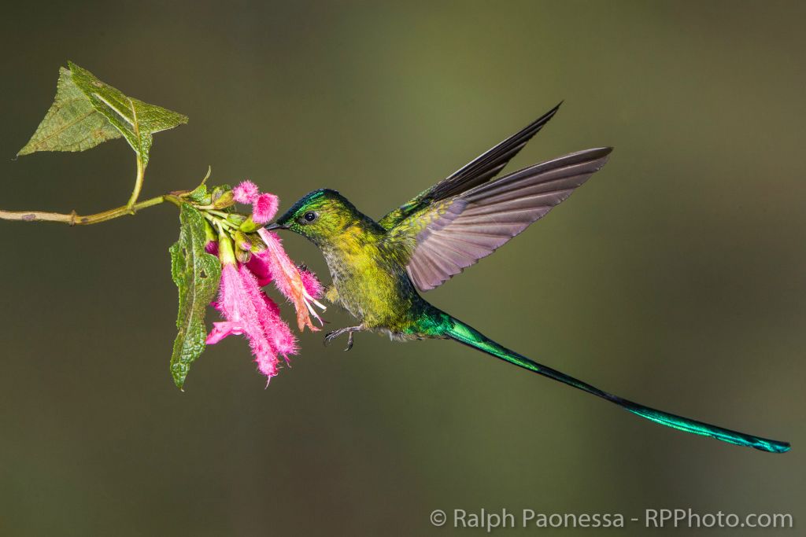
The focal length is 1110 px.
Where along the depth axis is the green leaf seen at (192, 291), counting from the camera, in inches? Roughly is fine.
13

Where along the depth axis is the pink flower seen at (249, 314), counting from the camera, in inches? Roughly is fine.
13

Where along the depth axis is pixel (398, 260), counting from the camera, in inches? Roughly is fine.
15

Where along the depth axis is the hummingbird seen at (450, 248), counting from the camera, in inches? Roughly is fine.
15

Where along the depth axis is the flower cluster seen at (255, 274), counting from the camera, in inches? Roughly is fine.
14

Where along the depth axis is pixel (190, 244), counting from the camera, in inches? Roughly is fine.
13

